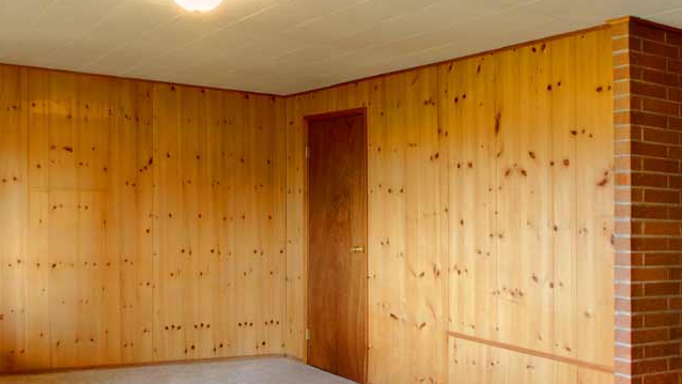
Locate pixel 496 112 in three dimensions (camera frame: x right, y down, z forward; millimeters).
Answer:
(897, -463, 4583)

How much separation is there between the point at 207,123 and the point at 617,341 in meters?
3.59

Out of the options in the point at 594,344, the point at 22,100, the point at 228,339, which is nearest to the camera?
the point at 594,344

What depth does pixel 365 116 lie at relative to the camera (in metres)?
5.67

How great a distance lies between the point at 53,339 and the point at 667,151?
4205 millimetres

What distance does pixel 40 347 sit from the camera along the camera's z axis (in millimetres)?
5200

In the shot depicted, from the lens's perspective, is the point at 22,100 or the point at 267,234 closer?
the point at 22,100

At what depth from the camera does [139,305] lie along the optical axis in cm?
567

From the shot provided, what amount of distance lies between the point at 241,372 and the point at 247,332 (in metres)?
0.63

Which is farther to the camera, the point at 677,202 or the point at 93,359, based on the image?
the point at 93,359

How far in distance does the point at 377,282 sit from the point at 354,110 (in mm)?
1332

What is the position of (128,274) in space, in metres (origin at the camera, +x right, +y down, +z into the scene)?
(-1.69, 0.65, 5.63)

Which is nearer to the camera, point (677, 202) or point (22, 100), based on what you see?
point (677, 202)

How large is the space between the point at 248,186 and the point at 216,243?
0.57 meters

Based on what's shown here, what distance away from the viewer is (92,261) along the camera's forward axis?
17.9 ft

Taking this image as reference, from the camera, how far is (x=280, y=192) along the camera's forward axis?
6.43 metres

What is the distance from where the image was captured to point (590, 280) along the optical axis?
4017 mm

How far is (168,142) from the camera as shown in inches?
231

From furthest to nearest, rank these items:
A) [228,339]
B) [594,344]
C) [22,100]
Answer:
[228,339] → [22,100] → [594,344]

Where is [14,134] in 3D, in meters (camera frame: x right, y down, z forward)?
(-2.41, -0.42, 5.15)

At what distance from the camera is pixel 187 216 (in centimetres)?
595

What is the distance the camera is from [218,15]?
382cm

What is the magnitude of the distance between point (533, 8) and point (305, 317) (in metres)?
3.43
